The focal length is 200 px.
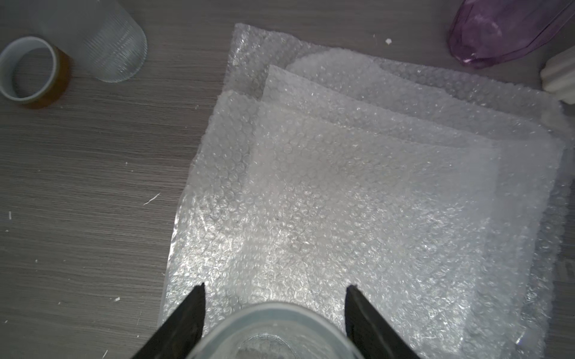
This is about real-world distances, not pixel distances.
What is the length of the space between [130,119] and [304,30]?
0.842ft

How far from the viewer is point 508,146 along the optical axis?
0.734 ft

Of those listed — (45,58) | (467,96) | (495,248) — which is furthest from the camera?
(45,58)

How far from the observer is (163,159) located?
0.259 m

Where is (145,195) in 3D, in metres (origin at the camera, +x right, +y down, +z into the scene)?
(-0.167, 0.017, 0.256)

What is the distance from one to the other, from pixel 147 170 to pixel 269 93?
18.1 cm

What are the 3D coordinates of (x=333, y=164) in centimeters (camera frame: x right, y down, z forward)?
(6.5, -1.8, 23.2)

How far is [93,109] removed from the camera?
0.273 metres

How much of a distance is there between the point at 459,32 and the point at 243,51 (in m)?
0.261

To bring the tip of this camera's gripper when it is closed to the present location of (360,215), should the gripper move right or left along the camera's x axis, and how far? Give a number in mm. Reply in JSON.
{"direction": "right", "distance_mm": 90}

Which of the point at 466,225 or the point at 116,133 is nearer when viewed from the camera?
the point at 466,225

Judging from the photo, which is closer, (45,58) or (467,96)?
(467,96)

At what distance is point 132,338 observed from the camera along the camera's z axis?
0.238m

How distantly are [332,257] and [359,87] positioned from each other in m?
0.193

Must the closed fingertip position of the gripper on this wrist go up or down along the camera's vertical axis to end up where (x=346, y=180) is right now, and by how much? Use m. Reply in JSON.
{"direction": "up", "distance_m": 0.051}

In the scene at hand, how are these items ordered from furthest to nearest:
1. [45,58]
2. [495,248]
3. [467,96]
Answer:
[45,58], [467,96], [495,248]

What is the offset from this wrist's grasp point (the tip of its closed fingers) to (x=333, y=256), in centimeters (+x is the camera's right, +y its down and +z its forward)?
(5.9, 2.6, 12.2)

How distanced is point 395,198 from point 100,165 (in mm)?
366

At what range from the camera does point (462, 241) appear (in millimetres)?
208

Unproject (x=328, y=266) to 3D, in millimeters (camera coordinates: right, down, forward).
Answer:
(55, 86, 217)

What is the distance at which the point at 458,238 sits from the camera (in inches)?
8.22

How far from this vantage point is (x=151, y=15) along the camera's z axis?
11.17 inches

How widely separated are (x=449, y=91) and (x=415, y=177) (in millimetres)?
113

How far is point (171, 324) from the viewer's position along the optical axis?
0.070 meters

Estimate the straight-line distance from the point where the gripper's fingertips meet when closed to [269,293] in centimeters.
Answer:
13.7

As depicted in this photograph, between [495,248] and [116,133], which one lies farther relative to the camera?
[116,133]

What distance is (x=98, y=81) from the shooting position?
276 mm
